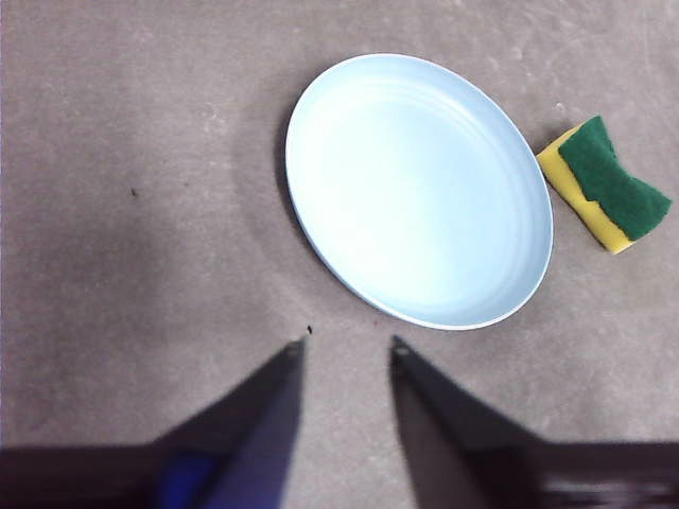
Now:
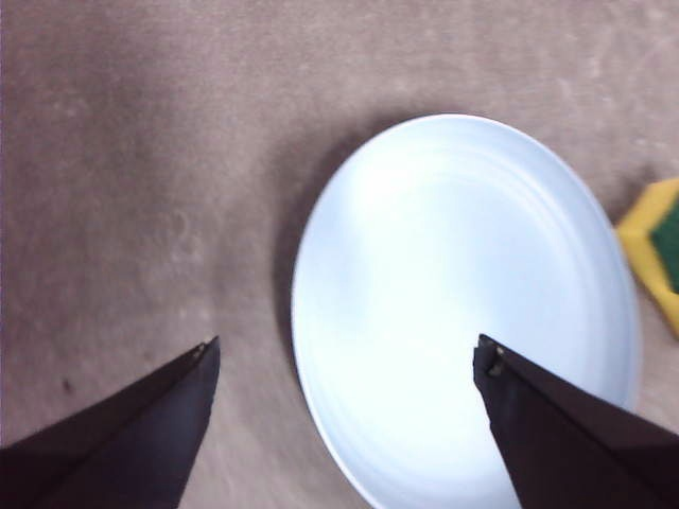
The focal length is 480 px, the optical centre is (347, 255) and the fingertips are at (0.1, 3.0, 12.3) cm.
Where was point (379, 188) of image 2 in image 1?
[348, 102]
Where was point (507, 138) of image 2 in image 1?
[444, 78]
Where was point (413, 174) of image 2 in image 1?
[374, 97]
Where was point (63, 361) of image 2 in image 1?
[131, 177]
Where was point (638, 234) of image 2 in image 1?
[552, 155]
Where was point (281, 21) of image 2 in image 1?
[281, 3]
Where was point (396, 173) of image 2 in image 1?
[360, 94]
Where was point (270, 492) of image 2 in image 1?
[270, 284]
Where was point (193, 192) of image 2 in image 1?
[220, 93]
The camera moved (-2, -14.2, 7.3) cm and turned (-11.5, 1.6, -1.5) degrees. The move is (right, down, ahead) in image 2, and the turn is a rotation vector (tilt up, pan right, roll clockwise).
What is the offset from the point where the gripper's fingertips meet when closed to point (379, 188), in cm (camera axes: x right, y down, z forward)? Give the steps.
In image 1: (348, 102)
Lens distortion: small
Corrected for the turn = (348, 102) rotated by (11.5, -1.6, 1.5) degrees = (340, -13)
Disparity in y = -13 - 188 = -201 px
Pixels from centre = -13 - 255 = -268 px
Depth = (focal length · move down - pixels from centre · move ahead) / disparity = (480 · (-14.2) - (-268) · 7.3) / (-201) = (-6816 - (-1956.4)) / (-201) = -4859.6 / (-201) = 24.2 cm
Right of the camera = (x - centre x) · depth / focal length = (379 - 347) · 24.2 / 480 = 1.6 cm
Down from the camera = (y - centre y) · depth / focal length = (188 - 255) · 24.2 / 480 = -3.4 cm
Offset = (right, down, depth) - fingertips = (1.6, -3.4, 24.2) - (0.1, 3.0, 12.3) = (1.5, -6.4, 11.9) cm
Is that point where the fingertips would close? no
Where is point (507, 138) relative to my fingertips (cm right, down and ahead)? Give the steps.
In image 1: (444, 78)
Lens distortion: small
Corrected for the turn = (444, 78) rotated by (11.5, -1.6, 1.5) degrees = (446, -38)
Disparity in y = -38 - 138 = -176 px
Pixels from centre = -38 - 255 = -293 px
Depth = (focal length · move down - pixels from centre · move ahead) / disparity = (480 · (-14.2) - (-293) · 7.3) / (-176) = (-6816 - (-2138.9)) / (-176) = -4677.1 / (-176) = 26.6 cm
Right of the camera = (x - centre x) · depth / focal length = (507 - 347) · 26.6 / 480 = 8.9 cm
Down from the camera = (y - centre y) · depth / focal length = (138 - 255) · 26.6 / 480 = -6.5 cm
Offset = (right, down, depth) - fingertips = (8.9, -6.5, 26.6) - (0.1, 3.0, 12.3) = (8.8, -9.5, 14.3) cm
Is that point where the fingertips would close? no
